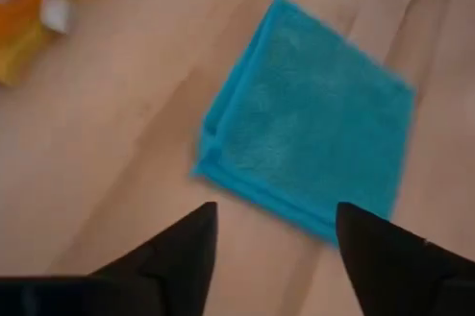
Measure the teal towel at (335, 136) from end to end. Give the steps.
True size ≈ 15.5 cm
Edge pixels: (227, 79), (400, 170)
Size in the image = √((400 − 227)² + (170 − 79)²) = 195 px
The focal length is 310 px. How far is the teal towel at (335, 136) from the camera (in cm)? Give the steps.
Depth = focal length × true size / size in the image = 310 × 15.5 / 195 = 24.6 cm
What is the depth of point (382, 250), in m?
0.075
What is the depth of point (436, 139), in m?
0.277
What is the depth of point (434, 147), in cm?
27.4
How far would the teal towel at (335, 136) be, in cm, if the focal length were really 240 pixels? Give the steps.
Depth = focal length × true size / size in the image = 240 × 15.5 / 195 = 19.1 cm
